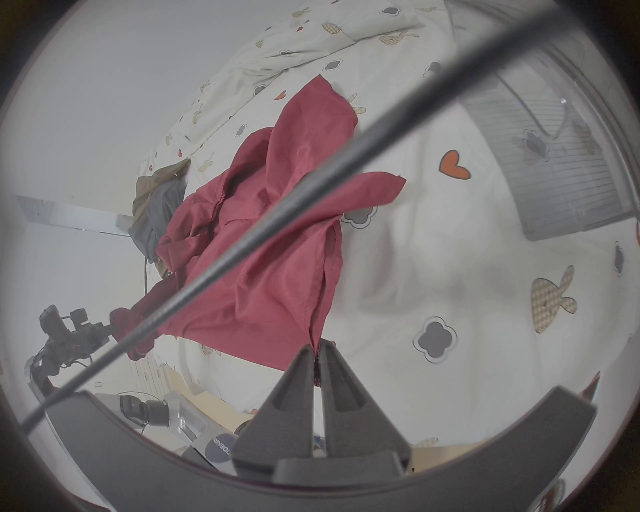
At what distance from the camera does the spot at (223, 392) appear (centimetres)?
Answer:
It's roughly 32.9 centimetres from the lens.
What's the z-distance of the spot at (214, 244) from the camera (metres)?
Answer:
Looks like 0.258 metres.
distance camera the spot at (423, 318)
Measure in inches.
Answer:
About 6.3 inches.
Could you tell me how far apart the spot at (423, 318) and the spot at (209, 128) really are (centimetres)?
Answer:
Around 81.0 centimetres.
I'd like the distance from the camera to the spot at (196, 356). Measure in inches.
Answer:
Approximately 15.5 inches.
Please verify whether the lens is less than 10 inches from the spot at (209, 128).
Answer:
No.
